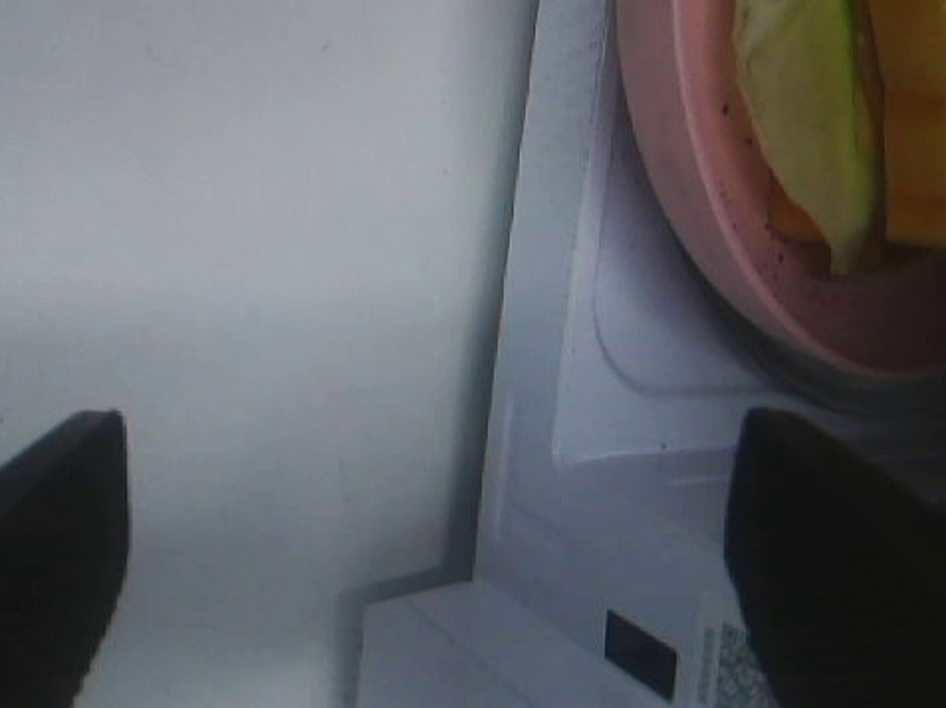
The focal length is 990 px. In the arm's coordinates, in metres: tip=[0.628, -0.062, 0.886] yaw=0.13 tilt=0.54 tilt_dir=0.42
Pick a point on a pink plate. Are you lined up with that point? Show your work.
Pink plate: at (913, 318)
Going straight down, the gripper lands at: (129, 241)
Error right in the picture ≈ 0.203 m
Error up in the picture ≈ -0.031 m
Picture right, in the arm's axes = (cos(yaw), sin(yaw)) = (cos(0.13), sin(0.13)) = (0.992, 0.130)
Picture up, in the arm's axes = (-sin(yaw), cos(yaw)) = (-0.130, 0.992)
Move = error right × picture right + error up × picture up = 0.203 × (0.992, 0.130) + (-0.031) × (-0.130, 0.992) = (0.205, -0.004) m
Goal = tip + move = (0.628, -0.062) + (0.205, -0.004) = (0.833, -0.066) m
Distance to move = √(0.205² + (-0.004)²) = 0.205 m
Lined up (within 0.02 m)? 0.205 ≥ 0.02, so no
